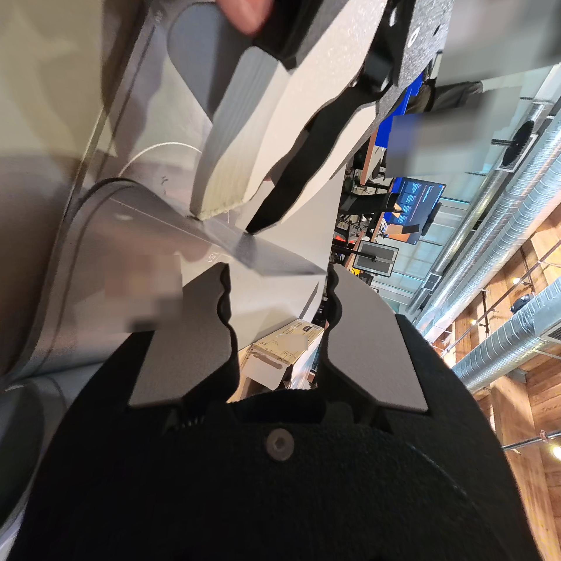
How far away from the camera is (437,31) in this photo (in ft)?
0.333

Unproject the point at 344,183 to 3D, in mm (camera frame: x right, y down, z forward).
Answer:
(1172, -1767, 4280)

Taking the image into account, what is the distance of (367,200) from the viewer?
7.154 feet

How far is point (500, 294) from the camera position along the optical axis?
440.7cm

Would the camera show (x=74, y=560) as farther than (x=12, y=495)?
No

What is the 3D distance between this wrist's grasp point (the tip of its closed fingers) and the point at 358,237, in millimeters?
3162

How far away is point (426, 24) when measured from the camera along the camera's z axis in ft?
0.297

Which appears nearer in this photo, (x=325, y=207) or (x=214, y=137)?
(x=214, y=137)

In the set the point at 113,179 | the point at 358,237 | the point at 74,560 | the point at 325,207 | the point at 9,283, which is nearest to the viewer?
the point at 74,560

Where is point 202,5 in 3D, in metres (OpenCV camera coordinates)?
(-0.026, -0.091, 0.078)

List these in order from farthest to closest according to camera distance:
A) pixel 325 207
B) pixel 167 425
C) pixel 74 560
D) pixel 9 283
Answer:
pixel 325 207 > pixel 9 283 > pixel 167 425 > pixel 74 560

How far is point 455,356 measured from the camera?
4907 mm

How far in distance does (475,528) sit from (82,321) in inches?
6.43

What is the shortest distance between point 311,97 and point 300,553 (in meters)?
0.110

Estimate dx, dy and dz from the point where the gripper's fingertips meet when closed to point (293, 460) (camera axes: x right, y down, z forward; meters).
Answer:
(0.003, 0.045, -0.097)

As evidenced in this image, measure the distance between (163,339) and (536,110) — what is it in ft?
23.285

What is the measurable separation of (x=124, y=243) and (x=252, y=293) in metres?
0.196

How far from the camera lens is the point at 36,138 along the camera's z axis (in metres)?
0.091

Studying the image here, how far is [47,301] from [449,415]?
0.158m

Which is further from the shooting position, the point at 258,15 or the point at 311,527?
the point at 258,15

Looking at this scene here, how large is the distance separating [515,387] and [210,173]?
4912 millimetres

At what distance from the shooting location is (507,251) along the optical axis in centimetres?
404.7

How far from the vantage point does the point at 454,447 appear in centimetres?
5.4

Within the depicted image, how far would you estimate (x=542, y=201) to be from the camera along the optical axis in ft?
11.359

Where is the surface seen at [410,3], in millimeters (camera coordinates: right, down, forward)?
(43, -91, 77)

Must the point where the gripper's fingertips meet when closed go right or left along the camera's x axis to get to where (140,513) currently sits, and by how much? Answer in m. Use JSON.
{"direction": "left", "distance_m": 0.024}

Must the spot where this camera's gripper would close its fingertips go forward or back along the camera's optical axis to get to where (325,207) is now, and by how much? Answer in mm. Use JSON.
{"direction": "forward", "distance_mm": 388}
